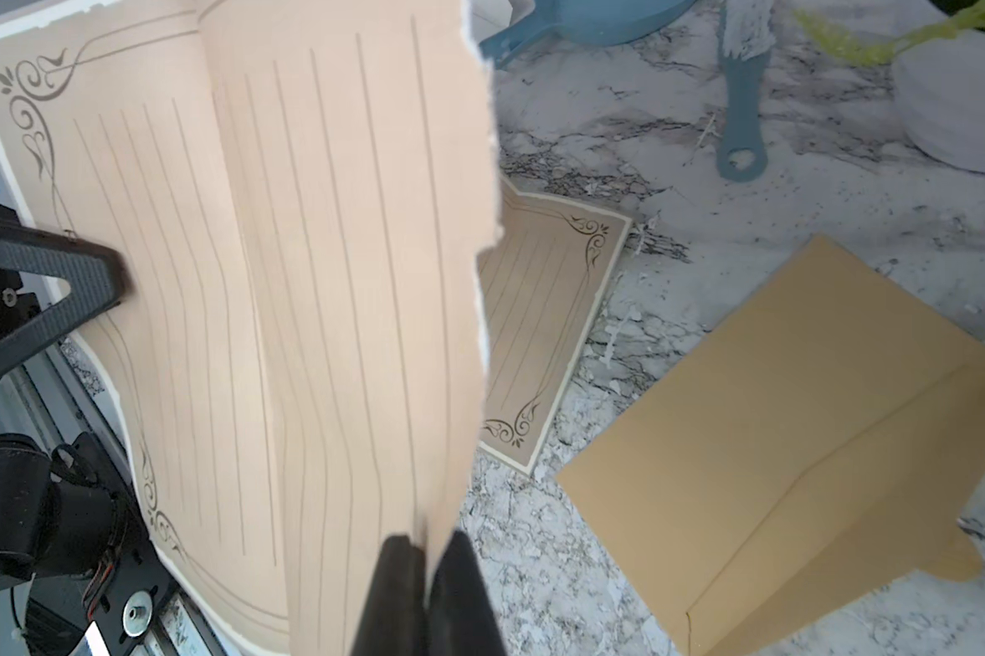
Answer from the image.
Is the envelope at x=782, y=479 more or less of a hazard to an arm working on the left side of the view than to one on the right?
Answer: less
The envelope sits toward which compass direction, east or west, if this photo was taken with the camera level and looking south?
Answer: west
